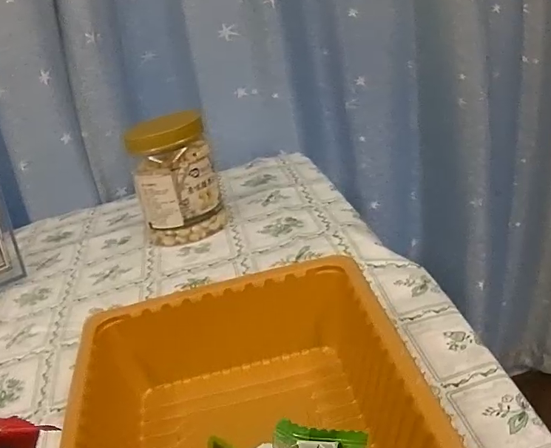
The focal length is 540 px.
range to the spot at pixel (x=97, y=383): 0.353 m
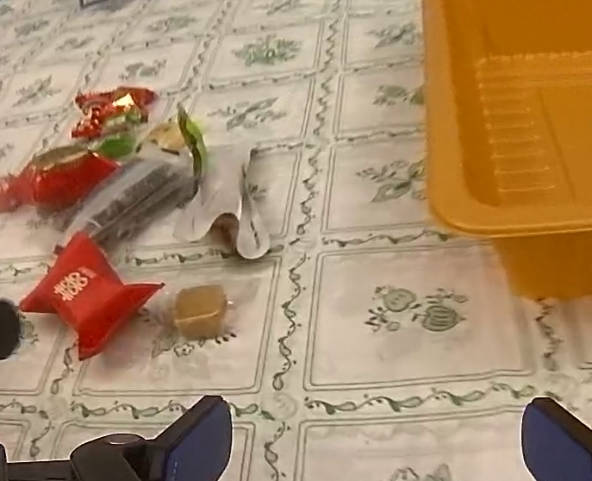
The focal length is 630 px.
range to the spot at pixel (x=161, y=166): 0.336 m
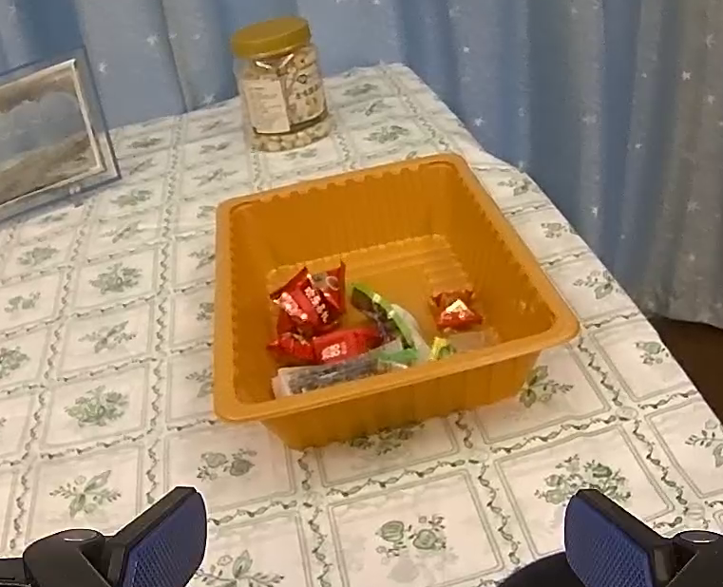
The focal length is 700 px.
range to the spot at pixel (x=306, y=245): 0.611 m
